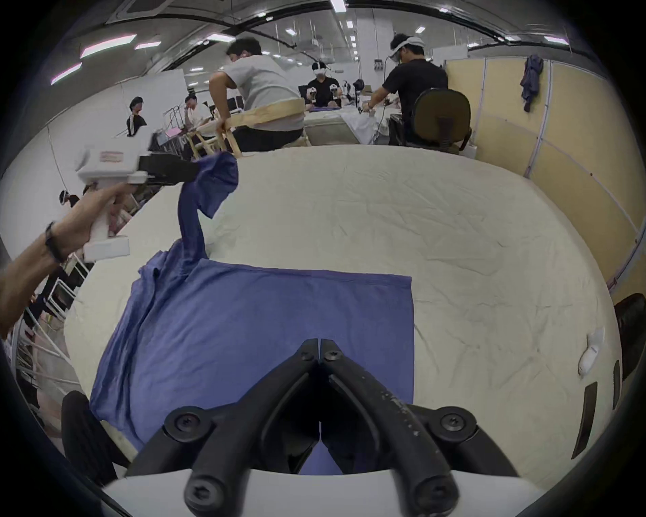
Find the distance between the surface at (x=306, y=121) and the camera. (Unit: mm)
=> 1458 millimetres
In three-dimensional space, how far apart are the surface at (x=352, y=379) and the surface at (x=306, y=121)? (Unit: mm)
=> 1904 millimetres
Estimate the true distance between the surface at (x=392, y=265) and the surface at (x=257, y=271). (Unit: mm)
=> 219 millimetres
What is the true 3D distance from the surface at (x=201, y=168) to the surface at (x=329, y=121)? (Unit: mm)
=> 1584 millimetres
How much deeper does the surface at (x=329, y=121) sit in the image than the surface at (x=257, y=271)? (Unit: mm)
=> 1127 millimetres
